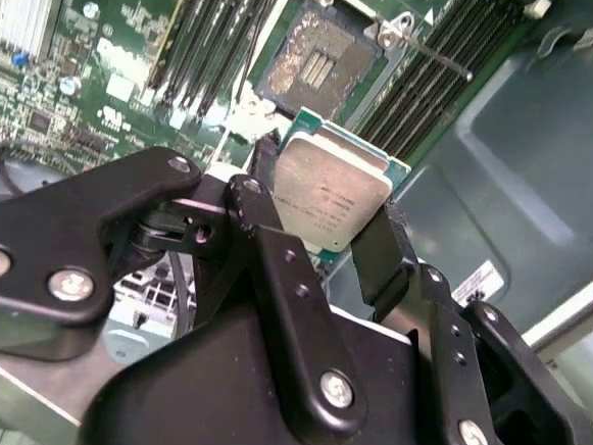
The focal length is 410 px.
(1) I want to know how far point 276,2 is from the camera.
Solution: 21.0 cm
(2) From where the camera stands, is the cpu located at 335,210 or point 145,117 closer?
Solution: The cpu located at 335,210
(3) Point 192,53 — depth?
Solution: 22.2 cm
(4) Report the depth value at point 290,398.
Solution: 6.2 cm
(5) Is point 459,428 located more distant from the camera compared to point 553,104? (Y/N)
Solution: N
